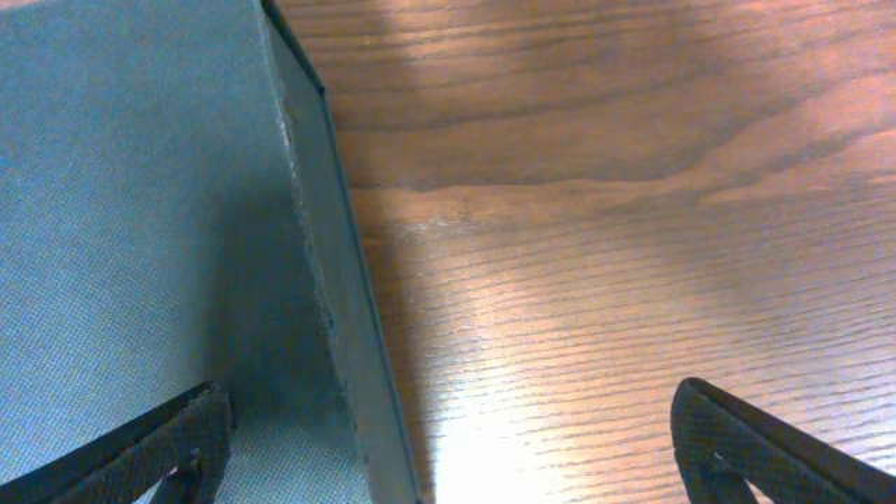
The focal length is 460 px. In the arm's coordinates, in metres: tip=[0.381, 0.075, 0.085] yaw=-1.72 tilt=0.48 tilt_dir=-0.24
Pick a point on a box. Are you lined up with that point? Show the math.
Box: at (185, 280)
Where the gripper would land: (433, 344)
Offset right in the picture ≈ -0.067 m
Offset up in the picture ≈ 0.027 m
Picture right, in the arm's axes = (cos(yaw), sin(yaw)) = (cos(-1.72), sin(-1.72)) = (-0.149, -0.989)
Picture up, in the arm's axes = (-sin(yaw), cos(yaw)) = (0.989, -0.149)
Move = offset right · picture right + offset up · picture up = -0.067 · (-0.149, -0.989) + 0.027 · (0.989, -0.149) = (0.037, 0.062) m
New position = tip + move = (0.381, 0.075) + (0.037, 0.062) = (0.418, 0.137) m
Distance to move = √(0.037² + 0.062²) = 0.072 m
Lined up (within 0.02 m)? 0.072 ≥ 0.02, so no
